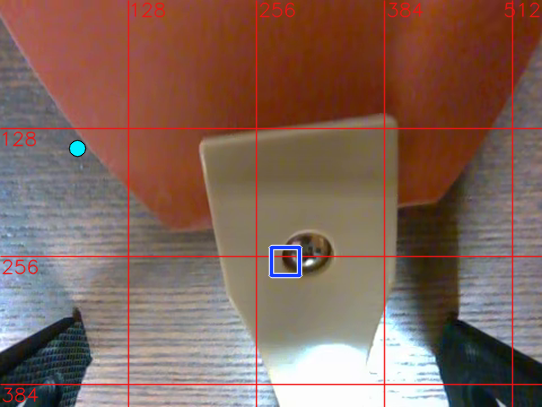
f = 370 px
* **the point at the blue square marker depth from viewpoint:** 3 inches
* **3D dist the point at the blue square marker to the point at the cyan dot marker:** 2 inches
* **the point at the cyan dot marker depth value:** 3 inches
